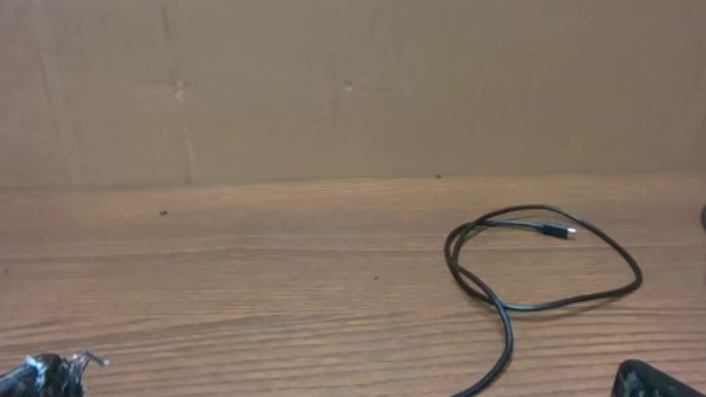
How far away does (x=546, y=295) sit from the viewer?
16.77 inches

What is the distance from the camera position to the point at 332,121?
0.619m

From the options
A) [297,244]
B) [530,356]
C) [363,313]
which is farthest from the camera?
[297,244]

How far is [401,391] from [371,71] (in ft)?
1.201

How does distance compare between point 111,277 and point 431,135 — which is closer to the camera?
point 111,277

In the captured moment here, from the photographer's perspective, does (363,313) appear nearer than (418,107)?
Yes

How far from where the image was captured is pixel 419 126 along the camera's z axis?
621mm

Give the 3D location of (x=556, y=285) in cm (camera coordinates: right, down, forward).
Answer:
(16.6, 7.1, 43.7)

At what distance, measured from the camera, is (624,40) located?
0.579 m

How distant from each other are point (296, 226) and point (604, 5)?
40.1 centimetres

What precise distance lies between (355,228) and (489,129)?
0.209 m

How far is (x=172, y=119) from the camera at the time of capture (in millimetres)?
620

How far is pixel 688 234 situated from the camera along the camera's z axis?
0.502 m

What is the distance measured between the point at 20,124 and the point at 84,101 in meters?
0.087

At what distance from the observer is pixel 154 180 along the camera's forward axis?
2.134 ft

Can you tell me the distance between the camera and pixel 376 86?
0.601 meters

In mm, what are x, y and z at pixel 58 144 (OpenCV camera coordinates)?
(-350, -65, 632)

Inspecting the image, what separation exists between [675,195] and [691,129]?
10.1cm

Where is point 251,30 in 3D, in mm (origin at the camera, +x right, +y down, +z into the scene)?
(-110, -183, 577)

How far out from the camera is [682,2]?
0.561 metres

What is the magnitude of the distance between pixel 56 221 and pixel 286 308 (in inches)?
12.28

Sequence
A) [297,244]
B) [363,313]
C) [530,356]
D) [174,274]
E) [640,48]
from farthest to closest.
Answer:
[640,48]
[297,244]
[174,274]
[363,313]
[530,356]

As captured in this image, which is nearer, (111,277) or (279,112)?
(111,277)
